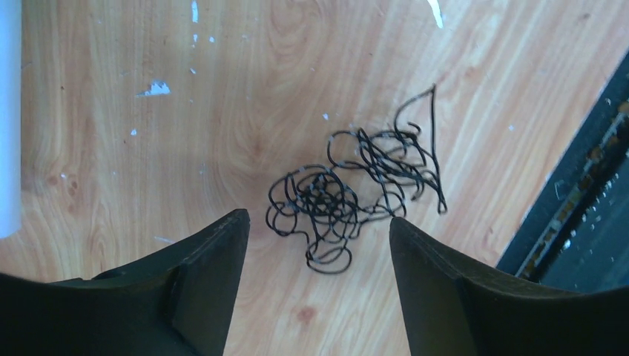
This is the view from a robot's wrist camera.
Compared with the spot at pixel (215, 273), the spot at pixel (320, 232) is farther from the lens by 9.1 centimeters.
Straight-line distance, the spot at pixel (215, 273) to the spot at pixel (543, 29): 18.6 centimeters.
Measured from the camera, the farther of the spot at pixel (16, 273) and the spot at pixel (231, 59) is the spot at pixel (16, 273).
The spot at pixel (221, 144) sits 17.4 centimeters from the camera.
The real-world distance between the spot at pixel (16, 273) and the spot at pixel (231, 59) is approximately 19.9 centimeters.
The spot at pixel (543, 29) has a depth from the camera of 15.6 centimeters.
